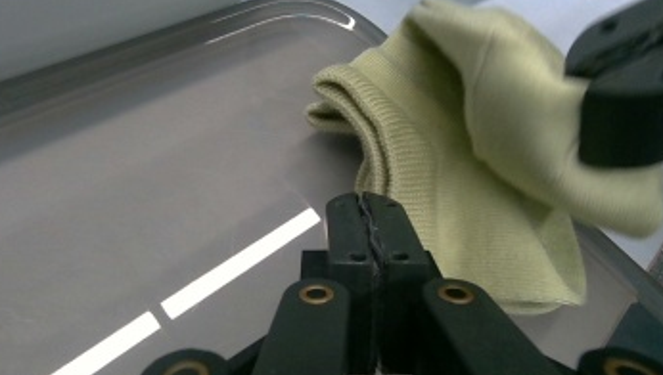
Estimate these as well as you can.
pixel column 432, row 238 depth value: 0.110 m
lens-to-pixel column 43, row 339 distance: 0.090 m
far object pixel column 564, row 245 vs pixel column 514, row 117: pixel column 564, row 245
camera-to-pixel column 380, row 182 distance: 0.110 m
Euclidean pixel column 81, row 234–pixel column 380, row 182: 0.079 m
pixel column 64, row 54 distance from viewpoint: 0.122 m
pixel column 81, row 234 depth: 0.105 m
